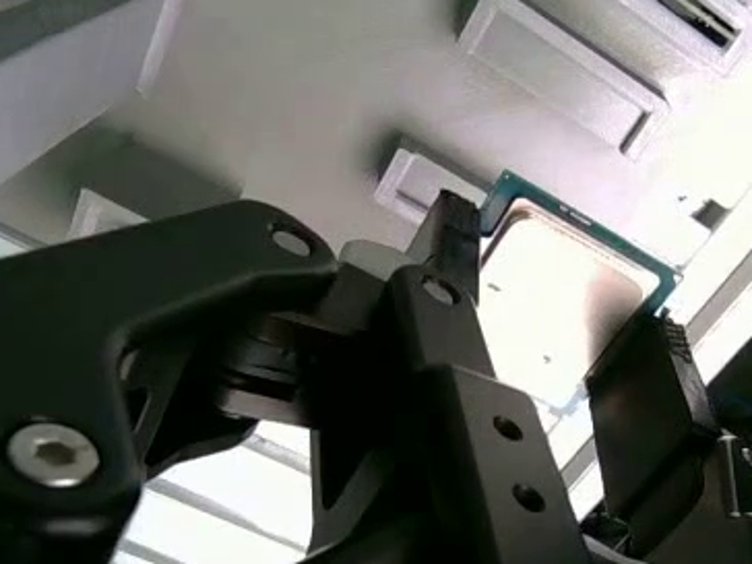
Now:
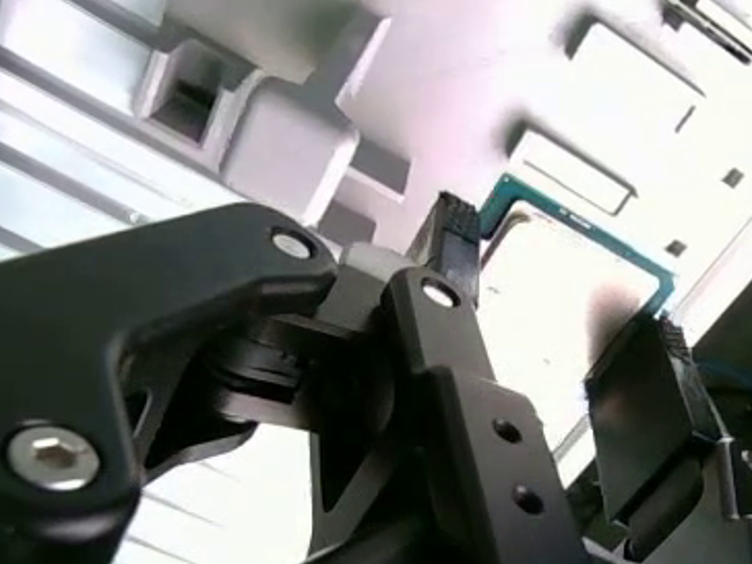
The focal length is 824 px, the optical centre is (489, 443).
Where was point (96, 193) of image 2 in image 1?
out of view
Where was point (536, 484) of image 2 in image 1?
on the gripper
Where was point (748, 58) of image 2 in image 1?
[727, 39]
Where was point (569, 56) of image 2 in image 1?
[460, 38]
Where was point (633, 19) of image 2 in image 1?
out of view
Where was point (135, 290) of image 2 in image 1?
on the gripper
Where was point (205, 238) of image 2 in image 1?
on the gripper
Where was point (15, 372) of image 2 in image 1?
on the gripper
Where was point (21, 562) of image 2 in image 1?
on the gripper
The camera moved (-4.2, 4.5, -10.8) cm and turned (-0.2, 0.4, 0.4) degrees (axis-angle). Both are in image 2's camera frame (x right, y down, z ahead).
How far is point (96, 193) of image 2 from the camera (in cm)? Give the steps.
Same point in image 1: out of view, so can't triangulate
Estimated depth ~ 36.6 cm
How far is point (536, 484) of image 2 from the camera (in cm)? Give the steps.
Same point in image 1: it moves with the camera, so can't triangulate
Estimated depth ~ 8.7 cm
